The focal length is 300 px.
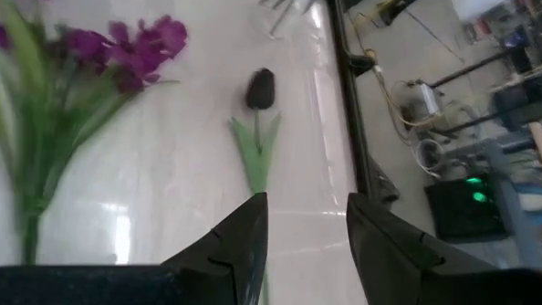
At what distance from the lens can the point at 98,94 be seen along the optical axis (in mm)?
229

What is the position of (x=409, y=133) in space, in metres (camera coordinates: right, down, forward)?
(1.249, -0.168, 2.622)

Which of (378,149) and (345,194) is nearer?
(345,194)

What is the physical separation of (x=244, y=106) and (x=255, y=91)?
0.026 metres

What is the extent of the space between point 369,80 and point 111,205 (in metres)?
2.500

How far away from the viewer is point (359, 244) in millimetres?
89

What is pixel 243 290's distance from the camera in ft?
0.220

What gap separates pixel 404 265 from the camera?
6.3 cm

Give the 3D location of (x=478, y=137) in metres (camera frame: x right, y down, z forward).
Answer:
(2.021, -0.146, 2.789)

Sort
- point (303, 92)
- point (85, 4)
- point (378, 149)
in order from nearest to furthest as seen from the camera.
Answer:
1. point (85, 4)
2. point (303, 92)
3. point (378, 149)

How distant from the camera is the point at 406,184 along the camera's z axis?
2.304 meters

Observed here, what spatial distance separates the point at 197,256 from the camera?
6.2 cm

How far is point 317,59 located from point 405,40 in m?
3.386

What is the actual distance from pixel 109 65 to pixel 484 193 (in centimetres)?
271.5

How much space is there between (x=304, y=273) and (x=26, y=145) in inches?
10.68

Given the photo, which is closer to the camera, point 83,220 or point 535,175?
point 83,220

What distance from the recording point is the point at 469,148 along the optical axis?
2620 mm

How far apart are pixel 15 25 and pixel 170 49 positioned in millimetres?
97

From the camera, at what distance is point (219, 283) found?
0.050 meters

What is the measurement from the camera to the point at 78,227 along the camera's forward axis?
0.209m

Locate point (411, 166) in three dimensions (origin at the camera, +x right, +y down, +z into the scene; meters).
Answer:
(1.197, 0.121, 2.459)

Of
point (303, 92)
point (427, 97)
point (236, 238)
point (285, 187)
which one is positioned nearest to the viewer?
point (236, 238)
